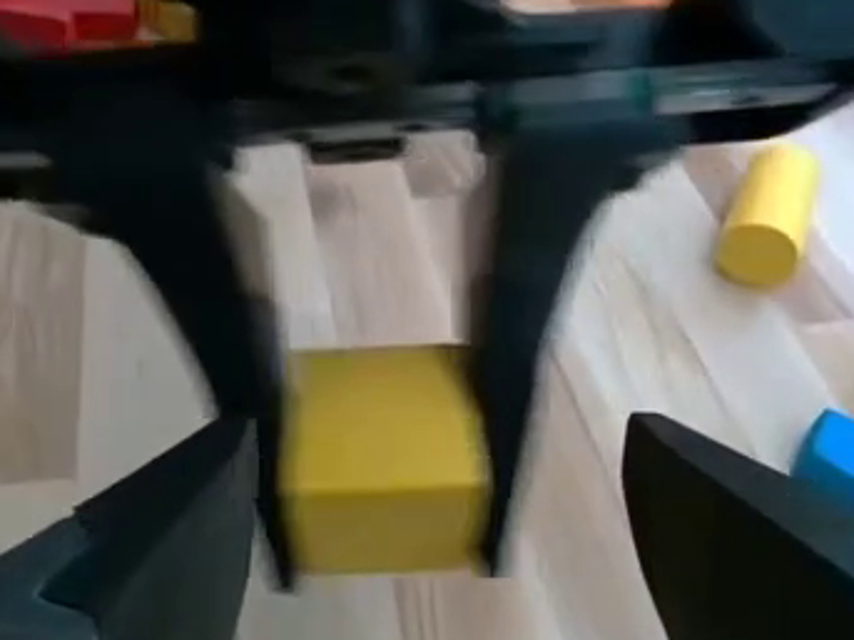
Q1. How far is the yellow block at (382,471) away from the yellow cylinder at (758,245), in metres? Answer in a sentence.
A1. A straight line from the yellow block at (382,471) to the yellow cylinder at (758,245) would be 0.243 m long.

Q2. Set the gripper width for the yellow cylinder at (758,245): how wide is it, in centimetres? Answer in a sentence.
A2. A gripper closing on the yellow cylinder at (758,245) needs an opening of about 2.8 cm.

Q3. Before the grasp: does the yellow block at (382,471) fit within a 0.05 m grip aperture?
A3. Yes.

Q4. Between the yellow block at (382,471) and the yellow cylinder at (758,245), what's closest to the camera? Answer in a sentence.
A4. Out of the yellow block at (382,471) and the yellow cylinder at (758,245), closest to the camera is the yellow block.

